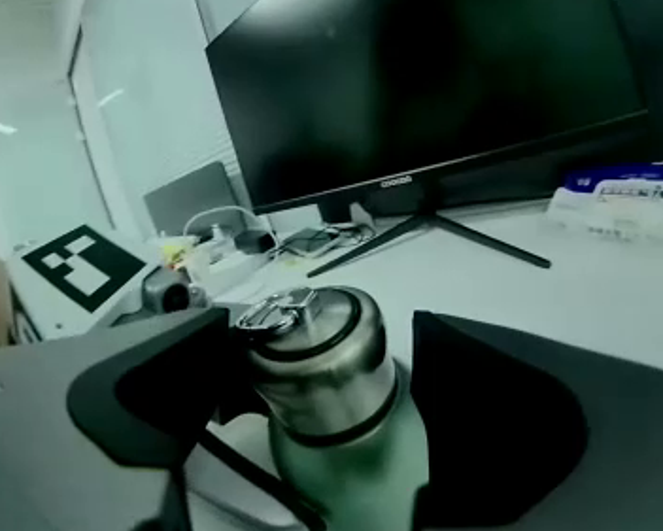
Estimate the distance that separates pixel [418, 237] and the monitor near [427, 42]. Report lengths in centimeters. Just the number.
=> 28.0
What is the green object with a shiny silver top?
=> A bottle
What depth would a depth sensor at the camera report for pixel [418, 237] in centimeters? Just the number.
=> 43.9
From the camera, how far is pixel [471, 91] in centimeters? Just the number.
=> 25.9
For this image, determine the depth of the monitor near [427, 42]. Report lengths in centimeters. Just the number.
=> 24.9
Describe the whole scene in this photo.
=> A gripper with two dark fingers is positioned around a green bottle with a silver metal cap, at a white desk. Behind it stands a large black monitor with a dark screen, with cables and small items to its left. A board with a black-and-white square marker is at the left, and a blue-and-white package sits at the right edge.
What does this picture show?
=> It shows a gripper's dark fingers on either side of a metal-capped green bottle, with a desk and a computer monitor behind it.
